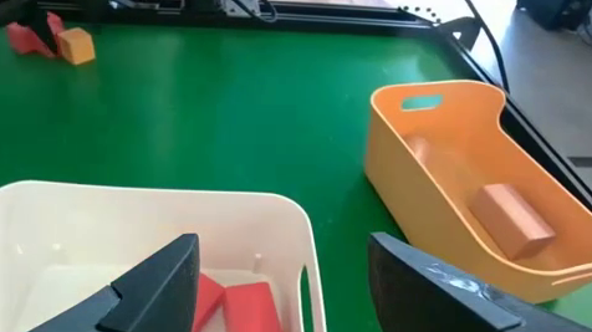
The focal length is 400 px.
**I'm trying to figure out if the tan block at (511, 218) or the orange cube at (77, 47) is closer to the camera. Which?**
tan block

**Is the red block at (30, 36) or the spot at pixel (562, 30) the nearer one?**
red block at (30, 36)

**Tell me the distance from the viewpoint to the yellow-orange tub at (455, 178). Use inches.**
16.1

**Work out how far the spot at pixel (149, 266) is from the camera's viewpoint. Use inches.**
3.1

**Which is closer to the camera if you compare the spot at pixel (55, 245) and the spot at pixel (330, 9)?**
spot at pixel (55, 245)

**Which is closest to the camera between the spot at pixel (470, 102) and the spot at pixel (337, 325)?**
spot at pixel (337, 325)

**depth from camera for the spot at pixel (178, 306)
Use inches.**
3.1

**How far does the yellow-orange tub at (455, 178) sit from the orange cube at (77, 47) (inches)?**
17.5

